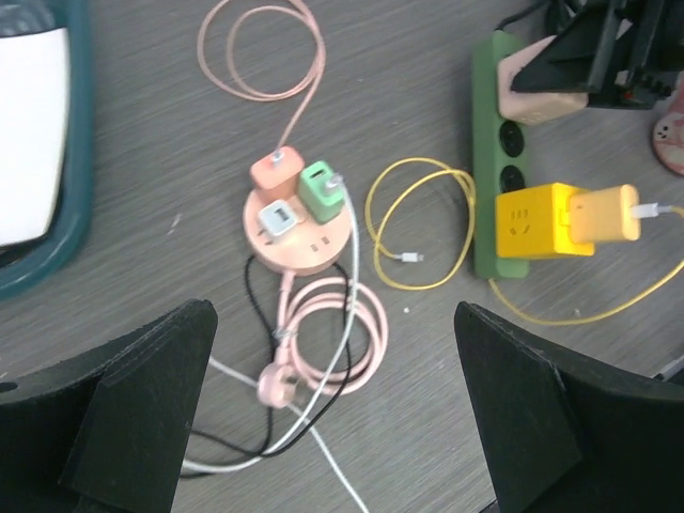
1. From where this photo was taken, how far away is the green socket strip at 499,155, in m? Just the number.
0.406
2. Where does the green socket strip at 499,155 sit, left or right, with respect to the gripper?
right
